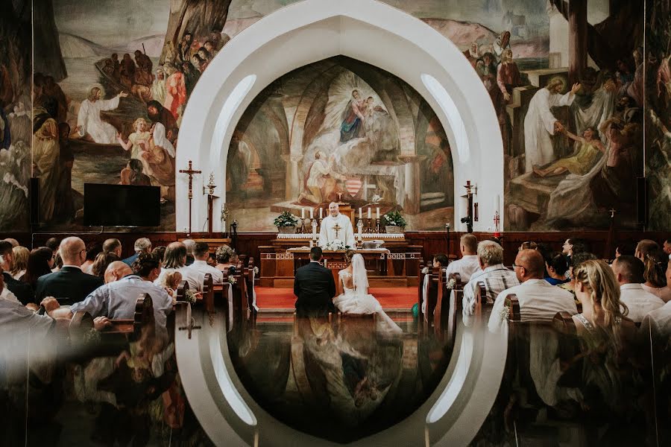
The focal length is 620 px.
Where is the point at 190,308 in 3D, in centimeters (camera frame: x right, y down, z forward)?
(-142, 83, 607)

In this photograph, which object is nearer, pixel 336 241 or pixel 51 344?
pixel 51 344

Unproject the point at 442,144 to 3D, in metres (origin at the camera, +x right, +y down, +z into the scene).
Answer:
(3.05, -2.26, 17.73)

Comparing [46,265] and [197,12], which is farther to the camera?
[197,12]

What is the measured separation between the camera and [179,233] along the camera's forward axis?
49.3 feet

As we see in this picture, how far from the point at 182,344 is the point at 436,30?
40.6 ft

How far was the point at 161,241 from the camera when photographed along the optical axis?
15.0 m

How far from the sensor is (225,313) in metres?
7.03

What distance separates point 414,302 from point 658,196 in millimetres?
6984

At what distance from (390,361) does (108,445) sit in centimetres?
202

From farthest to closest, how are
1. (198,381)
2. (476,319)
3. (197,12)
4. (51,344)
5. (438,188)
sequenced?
(438,188) > (197,12) > (476,319) > (51,344) > (198,381)

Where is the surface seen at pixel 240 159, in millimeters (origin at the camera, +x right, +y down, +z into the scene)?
(-2698, -1809, 17656)

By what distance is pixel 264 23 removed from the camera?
49.1 feet

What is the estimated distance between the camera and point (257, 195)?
1767 centimetres

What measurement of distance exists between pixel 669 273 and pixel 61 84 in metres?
13.9

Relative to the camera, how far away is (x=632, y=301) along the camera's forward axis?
4.91 metres

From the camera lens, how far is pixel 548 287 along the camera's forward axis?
505 cm

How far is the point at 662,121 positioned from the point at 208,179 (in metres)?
11.0

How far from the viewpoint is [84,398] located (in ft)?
9.11

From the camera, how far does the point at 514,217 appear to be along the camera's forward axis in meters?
14.9

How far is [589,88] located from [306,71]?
7602 mm

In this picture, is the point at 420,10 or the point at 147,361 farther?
the point at 420,10

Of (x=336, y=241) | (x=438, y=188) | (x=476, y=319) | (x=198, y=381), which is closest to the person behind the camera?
(x=198, y=381)
